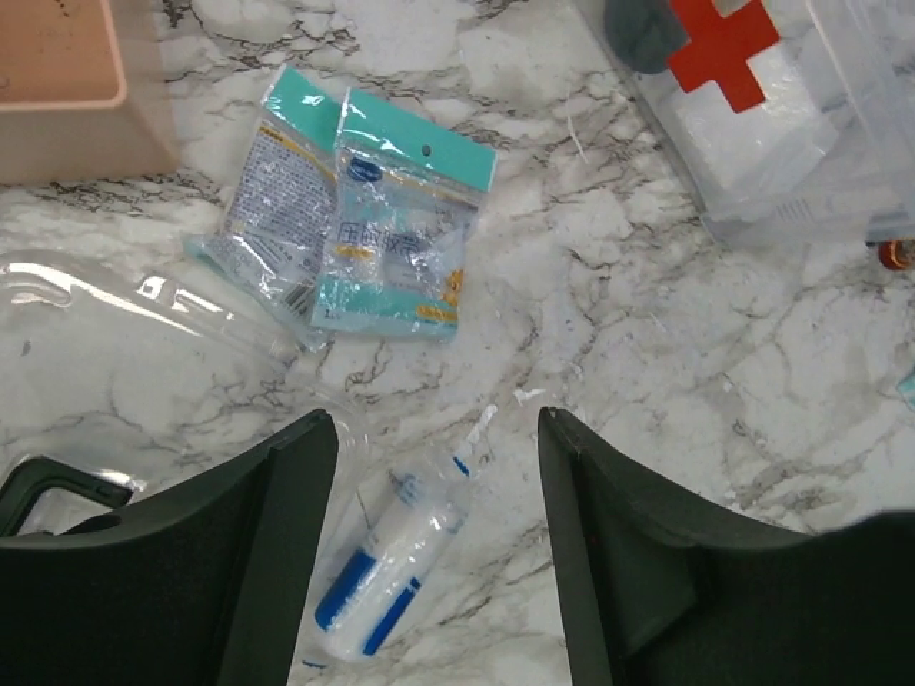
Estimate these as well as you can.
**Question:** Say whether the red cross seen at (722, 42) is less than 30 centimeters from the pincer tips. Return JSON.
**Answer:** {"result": true}

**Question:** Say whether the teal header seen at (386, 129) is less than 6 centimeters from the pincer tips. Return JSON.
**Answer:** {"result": false}

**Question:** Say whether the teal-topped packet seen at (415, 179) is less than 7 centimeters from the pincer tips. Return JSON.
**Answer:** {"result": false}

